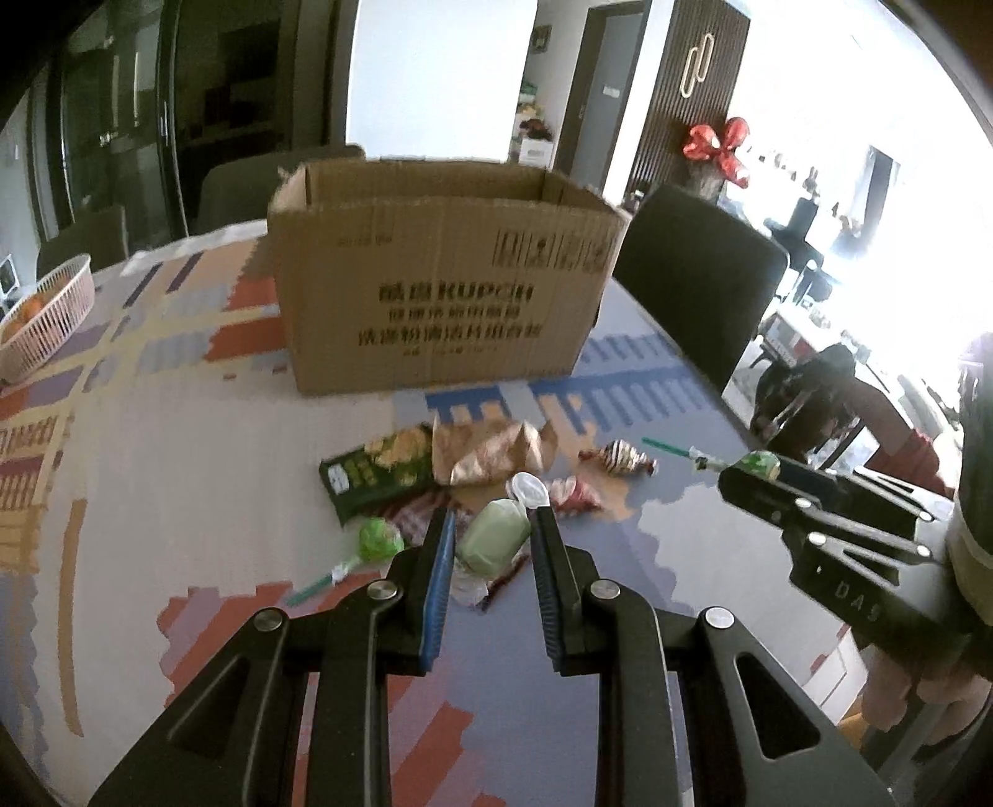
How much jaw opening does the pale green sweet near (494, 536) require, in millimetres?
18 mm

Tell which is farther away: the small candy near (619, 455) or the pale green sweet near (494, 536).
Options: the small candy | the pale green sweet
the small candy

I'd like to know the distance between the small candy near (619, 455) and the pale green sweet near (494, 536).
Options: 122 mm | 341 mm | 172 mm | 242 mm
172 mm

